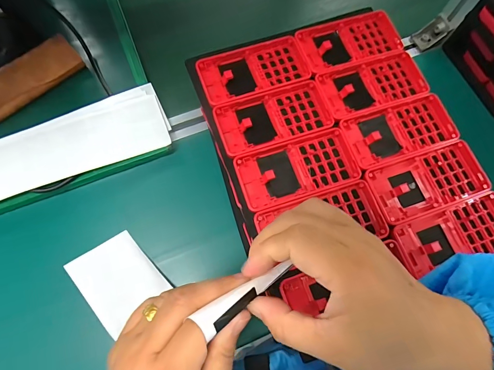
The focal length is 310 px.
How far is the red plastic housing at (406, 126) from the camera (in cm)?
34.1
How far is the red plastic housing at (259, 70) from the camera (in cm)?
35.9
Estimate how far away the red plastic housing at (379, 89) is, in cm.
35.8
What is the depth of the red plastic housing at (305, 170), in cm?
32.3
